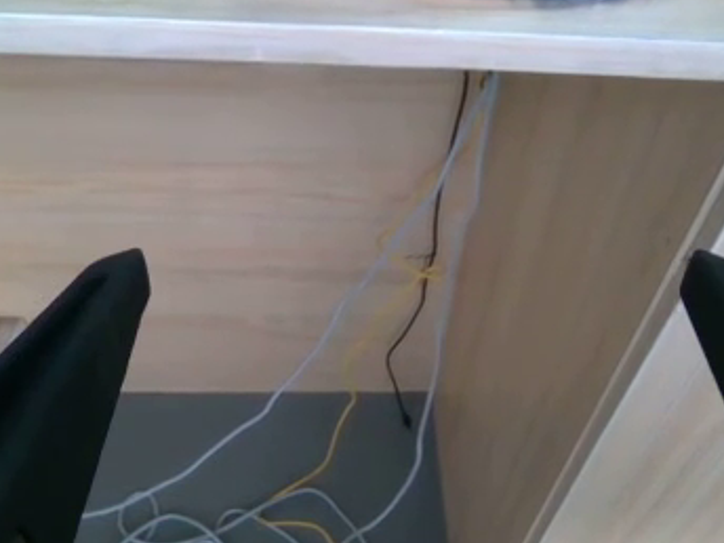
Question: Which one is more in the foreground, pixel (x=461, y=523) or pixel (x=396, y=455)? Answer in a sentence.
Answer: That would be pixel (x=461, y=523).

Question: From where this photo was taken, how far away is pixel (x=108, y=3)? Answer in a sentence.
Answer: The camera is 12.1 inches from pixel (x=108, y=3).

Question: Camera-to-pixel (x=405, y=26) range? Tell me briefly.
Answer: About 12.0 inches.

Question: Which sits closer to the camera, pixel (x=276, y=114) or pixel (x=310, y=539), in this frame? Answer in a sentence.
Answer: Pixel (x=276, y=114) is nearer.

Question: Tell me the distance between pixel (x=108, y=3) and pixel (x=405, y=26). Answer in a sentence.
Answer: It's about 5.0 inches.

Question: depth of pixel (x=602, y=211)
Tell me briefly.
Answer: Maybe 21.3 inches.

